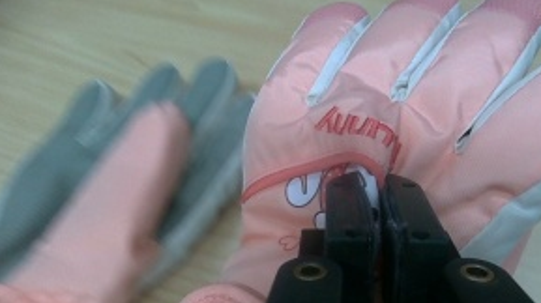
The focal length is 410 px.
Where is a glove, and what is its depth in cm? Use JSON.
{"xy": [107, 204], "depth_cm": 16.6}
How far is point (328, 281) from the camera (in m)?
0.070
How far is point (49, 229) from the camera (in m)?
0.173
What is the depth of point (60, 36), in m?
0.286
